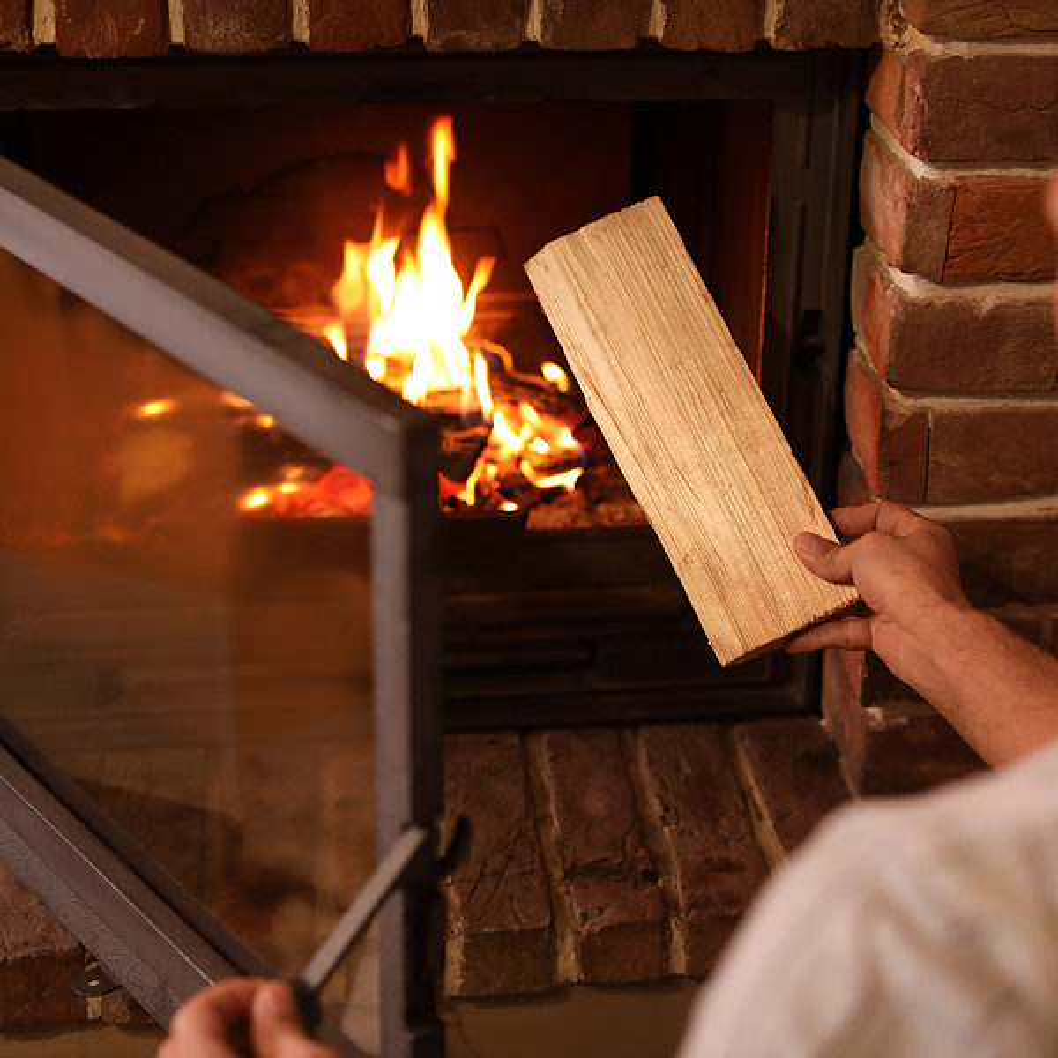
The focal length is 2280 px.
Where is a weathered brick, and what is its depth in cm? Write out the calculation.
Location: (494, 873)
Endpoints: (485, 736), (503, 993)
Apparent span = √((503 - 485)² + (993 - 736)²) = 258 px
True span ≈ 19.0 cm
Distance from the camera = focal length × true span / apparent span = 2280 × 19.0 / 258 = 167.9 cm
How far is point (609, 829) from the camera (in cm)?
172.8
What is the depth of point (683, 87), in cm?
162.7
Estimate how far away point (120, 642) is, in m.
1.76
